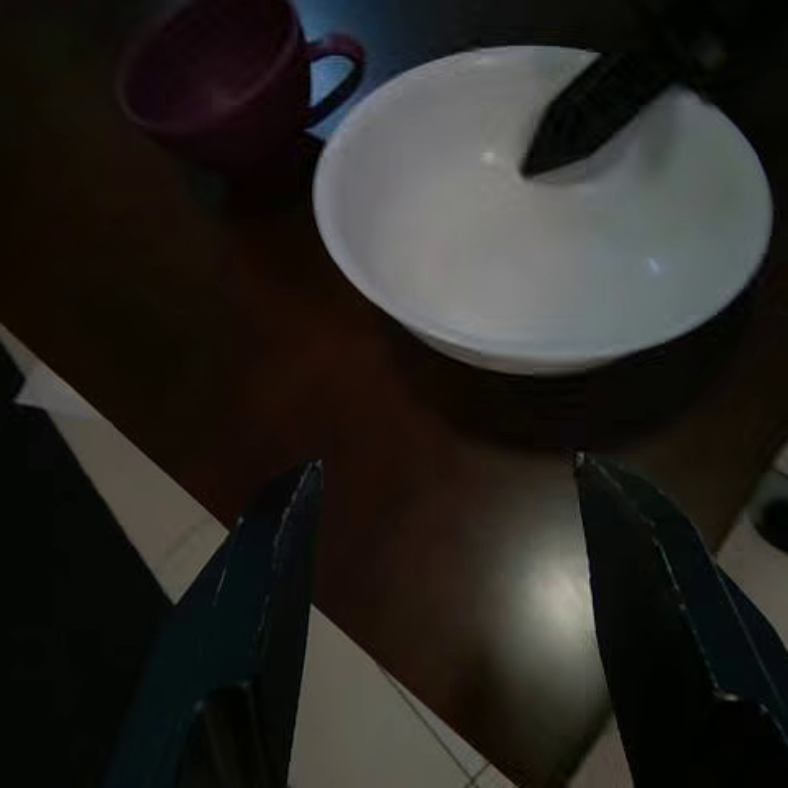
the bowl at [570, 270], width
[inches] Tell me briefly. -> 5.9 inches
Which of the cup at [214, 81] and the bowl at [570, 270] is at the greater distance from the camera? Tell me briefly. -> the cup
